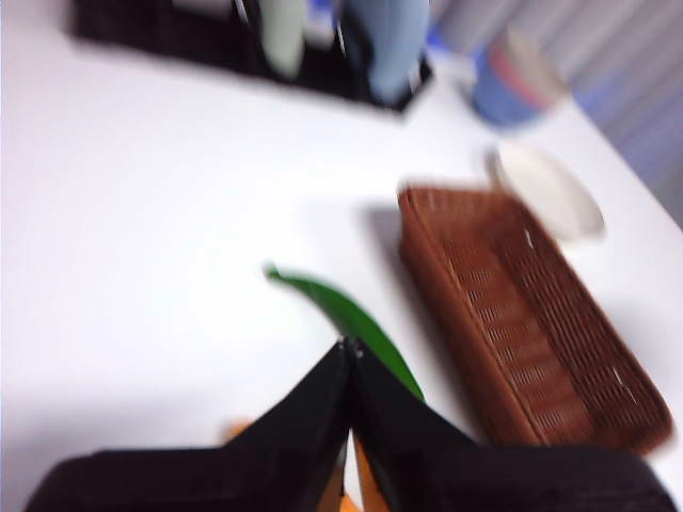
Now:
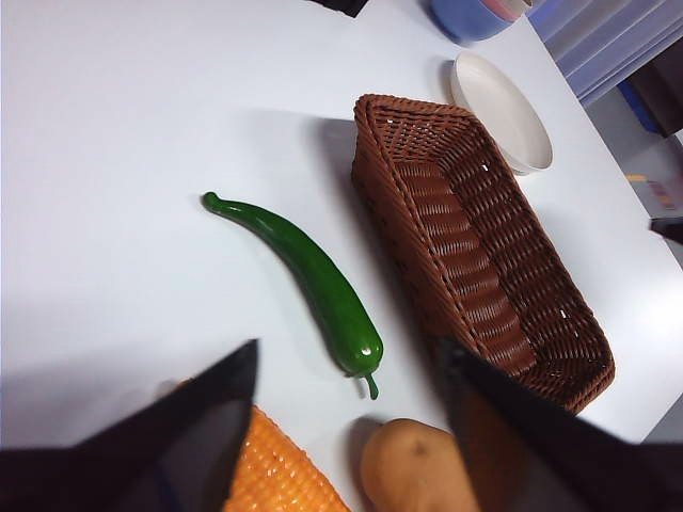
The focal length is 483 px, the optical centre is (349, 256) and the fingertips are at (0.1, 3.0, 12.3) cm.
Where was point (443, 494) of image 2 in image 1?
out of view
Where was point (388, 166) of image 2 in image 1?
[431, 243]
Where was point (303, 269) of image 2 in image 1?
[352, 332]
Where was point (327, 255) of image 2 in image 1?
[375, 320]
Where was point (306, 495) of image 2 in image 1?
out of view
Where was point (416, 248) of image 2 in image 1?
[459, 314]
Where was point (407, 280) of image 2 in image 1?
[452, 343]
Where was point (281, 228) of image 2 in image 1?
[333, 298]
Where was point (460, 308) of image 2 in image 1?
[503, 370]
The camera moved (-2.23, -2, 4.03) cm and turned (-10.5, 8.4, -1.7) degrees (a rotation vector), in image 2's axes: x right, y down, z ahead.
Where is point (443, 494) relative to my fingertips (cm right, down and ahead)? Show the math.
Match in image 1: out of view, so can't triangulate
Estimated depth ~ 26.6 cm
Right of the camera = (x - centre x) * depth / focal length = (443 - 349) * 26.6 / 483 = 5.2 cm
Down from the camera = (y - centre y) * depth / focal length = (494 - 256) * 26.6 / 483 = 13.1 cm
Offset = (right, down, depth) - fingertips = (5.2, 13.1, 26.6) - (0.1, 3.0, 12.3) = (5.1, 10.1, 14.3) cm
Is that point where the fingertips would close? no
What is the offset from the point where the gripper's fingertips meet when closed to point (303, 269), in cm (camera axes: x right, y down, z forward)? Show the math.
Match in image 1: (352, 332)
Lens distortion: small
Without the rotation = (352, 332) rotated by (10.5, -8.4, 1.7) degrees = (280, 242)
Disparity in y = 242 - 269 = -27 px
Pixels from centre = 242 - 256 = -14 px
Depth = (focal length * move down - pixels from centre * move ahead) / disparity = (483 * (-2) - (-14) * 4.03) / (-27) = (-966 - (-56.42)) / (-27) = -909.58 / (-27) = 33.7 cm
Right of the camera = (x - centre x) * depth / focal length = (303 - 349) * 33.7 / 483 = -3.2 cm
Down from the camera = (y - centre y) * depth / focal length = (269 - 256) * 33.7 / 483 = 0.9 cm
Offset = (right, down, depth) - fingertips = (-3.2, 0.9, 33.7) - (0.1, 3.0, 12.3) = (-3.3, -2.1, 21.4) cm
Is that point where the fingertips would close? no
